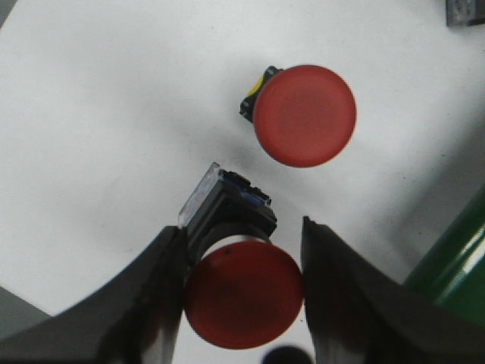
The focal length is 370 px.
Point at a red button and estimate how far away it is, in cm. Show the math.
Position in the image: (305, 113)
Endpoints: (253, 116), (355, 116)
Apparent size = 355 - 253 = 102 px
Real size: about 3.8 cm
Depth = focal length * real size / apparent size = 370 * 3.8 / 102 = 13.8 cm
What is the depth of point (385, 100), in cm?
21.3
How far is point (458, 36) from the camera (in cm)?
20.8
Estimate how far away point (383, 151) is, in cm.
21.8
